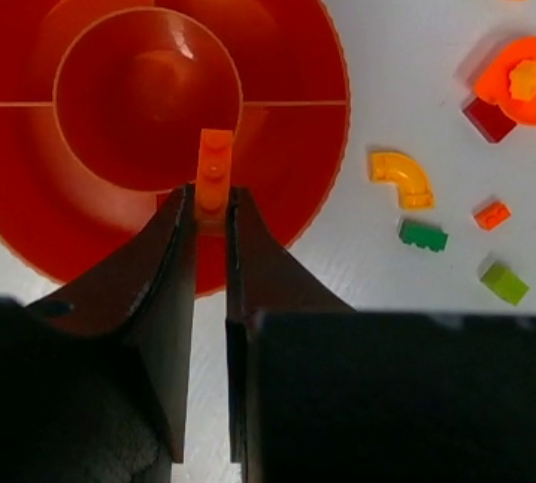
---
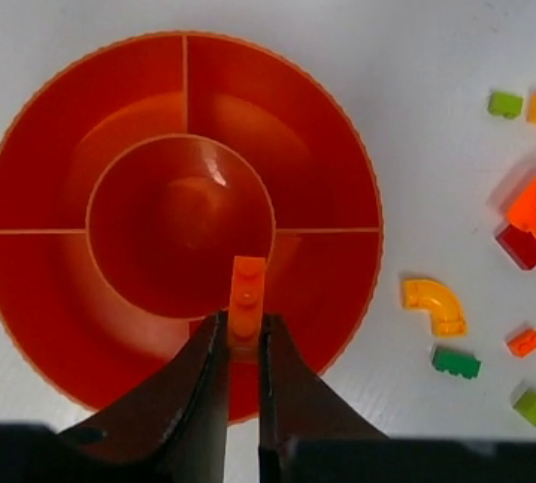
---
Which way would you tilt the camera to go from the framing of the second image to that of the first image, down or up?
down
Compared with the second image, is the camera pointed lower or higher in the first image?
lower
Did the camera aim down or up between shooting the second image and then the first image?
down
